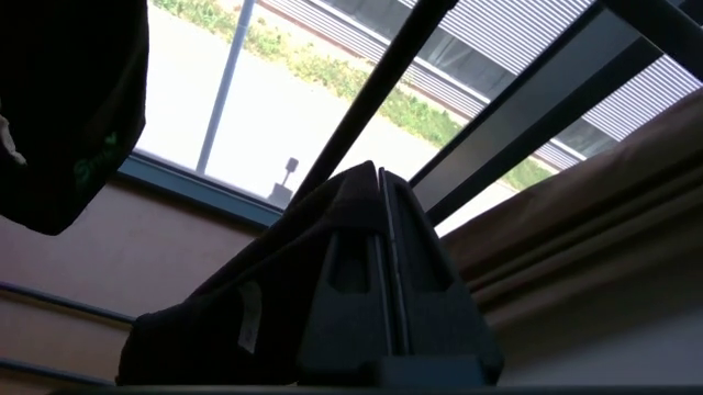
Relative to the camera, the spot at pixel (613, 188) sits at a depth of 76.8 centimetres.
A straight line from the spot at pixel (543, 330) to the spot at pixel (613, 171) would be 47.9 centimetres long.
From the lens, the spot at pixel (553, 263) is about 94.6 centimetres away.
